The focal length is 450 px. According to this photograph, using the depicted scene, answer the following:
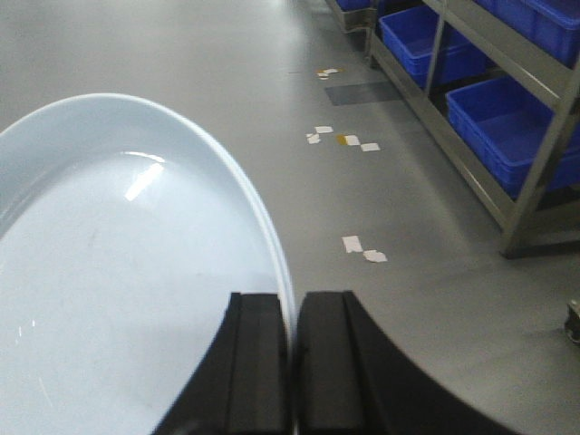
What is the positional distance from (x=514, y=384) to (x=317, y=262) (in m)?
0.598

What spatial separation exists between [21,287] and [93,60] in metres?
2.455

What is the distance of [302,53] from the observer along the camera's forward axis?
240.8 cm

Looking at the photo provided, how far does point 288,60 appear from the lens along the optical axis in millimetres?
2355

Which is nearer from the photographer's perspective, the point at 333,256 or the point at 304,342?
the point at 304,342

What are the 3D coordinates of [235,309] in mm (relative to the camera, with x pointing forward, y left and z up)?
(108, 13, -26)

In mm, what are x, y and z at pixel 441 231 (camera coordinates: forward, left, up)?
(1469, -498, -97)

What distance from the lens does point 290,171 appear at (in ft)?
5.535

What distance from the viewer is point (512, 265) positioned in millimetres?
1372

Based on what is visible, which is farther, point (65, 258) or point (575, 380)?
point (575, 380)

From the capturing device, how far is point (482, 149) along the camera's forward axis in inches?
56.69

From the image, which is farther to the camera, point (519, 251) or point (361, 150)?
point (361, 150)

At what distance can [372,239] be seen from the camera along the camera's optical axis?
4.732ft

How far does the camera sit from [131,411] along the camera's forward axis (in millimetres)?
167

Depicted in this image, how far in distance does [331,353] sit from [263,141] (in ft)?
5.757

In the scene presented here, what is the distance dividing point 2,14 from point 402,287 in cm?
296.4

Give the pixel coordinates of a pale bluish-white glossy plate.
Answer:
(110, 290)

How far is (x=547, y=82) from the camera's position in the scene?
115.9 cm
